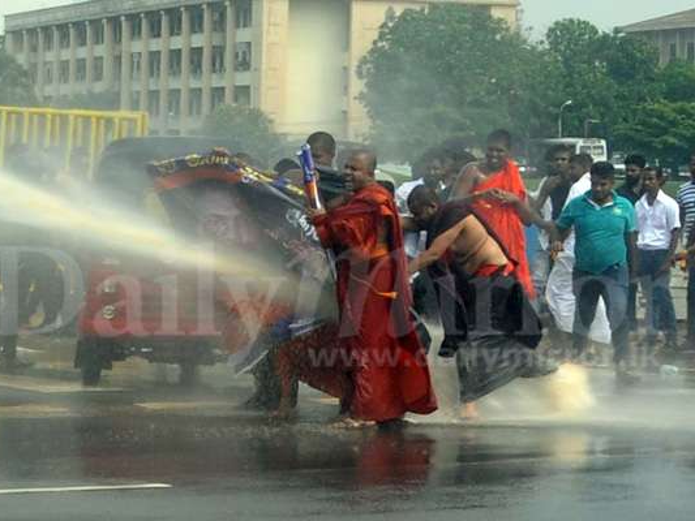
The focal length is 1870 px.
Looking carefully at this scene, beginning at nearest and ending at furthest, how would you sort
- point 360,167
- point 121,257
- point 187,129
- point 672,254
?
point 360,167, point 121,257, point 672,254, point 187,129

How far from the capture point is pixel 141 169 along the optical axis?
16.5 metres

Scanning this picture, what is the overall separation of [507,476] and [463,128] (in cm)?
5811

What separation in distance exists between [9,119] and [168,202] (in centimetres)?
632

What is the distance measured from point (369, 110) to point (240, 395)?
49761mm

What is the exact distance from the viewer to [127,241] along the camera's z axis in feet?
46.9

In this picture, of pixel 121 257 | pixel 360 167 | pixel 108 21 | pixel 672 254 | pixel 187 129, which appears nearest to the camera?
pixel 360 167

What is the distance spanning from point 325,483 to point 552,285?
24.0 feet

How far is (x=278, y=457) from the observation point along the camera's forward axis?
10389mm

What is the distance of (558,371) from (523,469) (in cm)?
318

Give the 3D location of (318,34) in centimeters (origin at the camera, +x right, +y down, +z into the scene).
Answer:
(-88, -695, 5746)

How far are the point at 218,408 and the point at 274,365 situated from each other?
21.8 inches

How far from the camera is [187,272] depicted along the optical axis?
44.6ft

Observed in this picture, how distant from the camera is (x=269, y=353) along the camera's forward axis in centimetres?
1282

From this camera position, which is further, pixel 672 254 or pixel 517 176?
pixel 672 254

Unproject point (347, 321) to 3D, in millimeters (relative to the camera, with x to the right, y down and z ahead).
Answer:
(0, 392, 12102)

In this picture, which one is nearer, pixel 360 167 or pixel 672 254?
pixel 360 167

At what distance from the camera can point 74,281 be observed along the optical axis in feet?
52.3

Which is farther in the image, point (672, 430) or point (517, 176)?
point (517, 176)

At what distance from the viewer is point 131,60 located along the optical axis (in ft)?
158

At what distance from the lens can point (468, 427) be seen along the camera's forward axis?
1204 cm

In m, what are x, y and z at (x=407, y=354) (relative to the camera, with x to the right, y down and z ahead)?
(0.38, 0.60, 11.96)

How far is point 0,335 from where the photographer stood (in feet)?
52.3
